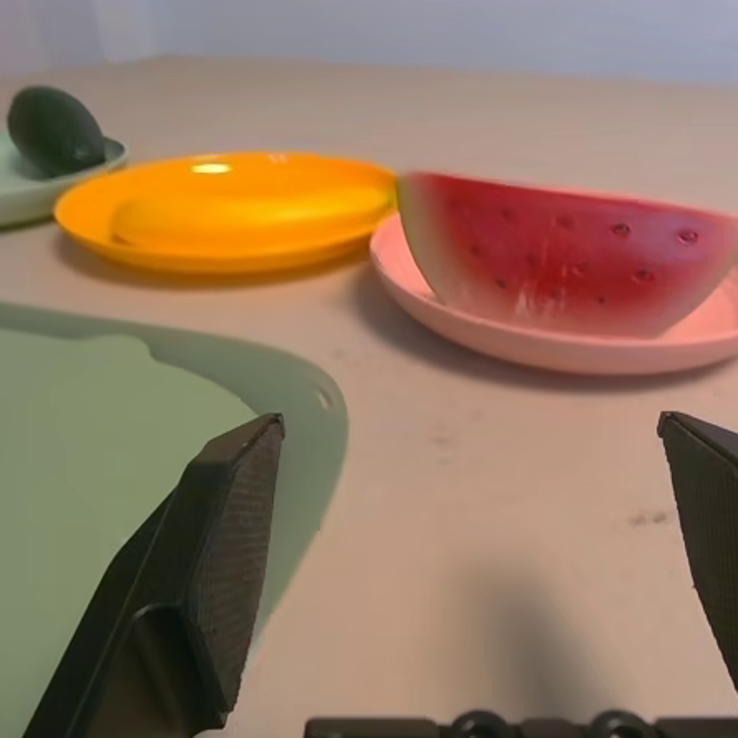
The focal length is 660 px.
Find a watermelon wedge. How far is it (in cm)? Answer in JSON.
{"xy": [564, 261], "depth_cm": 24.0}
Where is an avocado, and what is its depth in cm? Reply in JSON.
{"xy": [55, 133], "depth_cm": 41.5}
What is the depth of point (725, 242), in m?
0.24
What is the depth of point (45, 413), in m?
0.23
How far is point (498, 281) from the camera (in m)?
0.25
